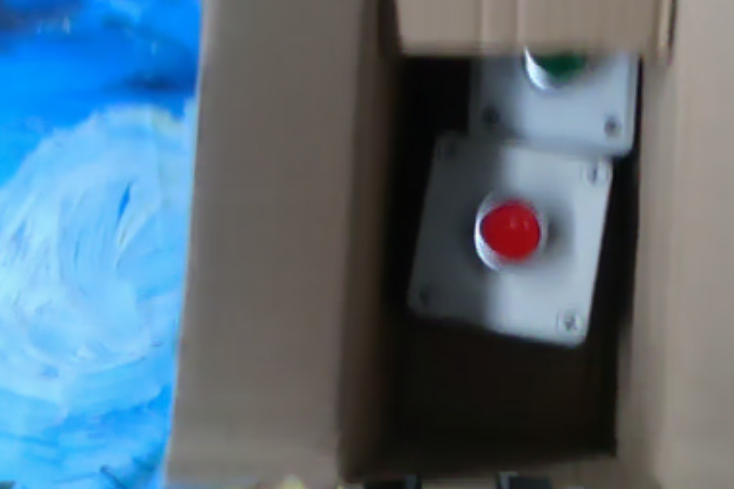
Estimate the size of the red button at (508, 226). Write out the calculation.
Actual size ≈ 2.4 cm
Endpoints: (491, 209), (535, 252)
Size in pixels = √((535 - 491)² + (252 - 209)²) = 62 px
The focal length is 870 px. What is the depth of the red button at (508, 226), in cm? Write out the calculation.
Distance from the camera = focal length × actual size / size in pixels = 870 × 2.4 / 62 = 33.7 cm
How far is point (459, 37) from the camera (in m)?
0.31
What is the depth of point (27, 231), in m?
0.45
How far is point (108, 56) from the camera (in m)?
0.45
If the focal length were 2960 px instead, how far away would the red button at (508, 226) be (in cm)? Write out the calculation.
Distance from the camera = focal length × actual size / size in pixels = 2960 × 2.4 / 62 = 114.6 cm
